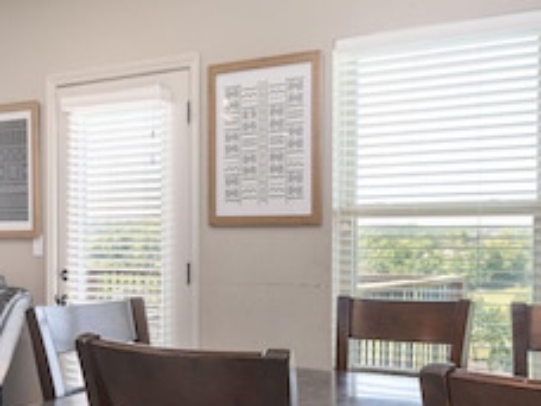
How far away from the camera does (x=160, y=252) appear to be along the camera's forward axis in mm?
3808

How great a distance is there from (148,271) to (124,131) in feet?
2.43

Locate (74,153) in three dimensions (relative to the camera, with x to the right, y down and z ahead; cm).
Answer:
(-105, -26, 411)

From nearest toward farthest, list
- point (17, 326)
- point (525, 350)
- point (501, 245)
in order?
1. point (525, 350)
2. point (501, 245)
3. point (17, 326)

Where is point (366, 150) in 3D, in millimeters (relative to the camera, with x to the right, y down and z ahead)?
(415, -216, 3216)

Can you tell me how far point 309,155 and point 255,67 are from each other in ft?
1.65

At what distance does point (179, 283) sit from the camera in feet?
12.1

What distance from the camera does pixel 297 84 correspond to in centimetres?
336

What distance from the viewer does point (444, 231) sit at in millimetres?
3028

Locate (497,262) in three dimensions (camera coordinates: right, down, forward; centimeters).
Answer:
(89, 24, 290)

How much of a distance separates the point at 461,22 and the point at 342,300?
1332 millimetres

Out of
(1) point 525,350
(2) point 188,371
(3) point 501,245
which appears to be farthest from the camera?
(3) point 501,245

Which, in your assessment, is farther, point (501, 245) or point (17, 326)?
point (17, 326)

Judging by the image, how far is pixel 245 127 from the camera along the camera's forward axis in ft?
11.5

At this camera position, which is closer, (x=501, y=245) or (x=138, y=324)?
(x=138, y=324)

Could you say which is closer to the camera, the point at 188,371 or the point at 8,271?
the point at 188,371

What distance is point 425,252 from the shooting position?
3065mm

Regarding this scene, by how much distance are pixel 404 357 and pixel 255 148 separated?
1.17 meters

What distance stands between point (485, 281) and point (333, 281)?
0.66m

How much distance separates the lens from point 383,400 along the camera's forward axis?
1.80 meters

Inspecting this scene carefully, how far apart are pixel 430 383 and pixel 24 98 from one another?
12.7 feet

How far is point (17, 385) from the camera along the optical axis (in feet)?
13.9

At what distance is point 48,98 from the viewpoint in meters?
4.22
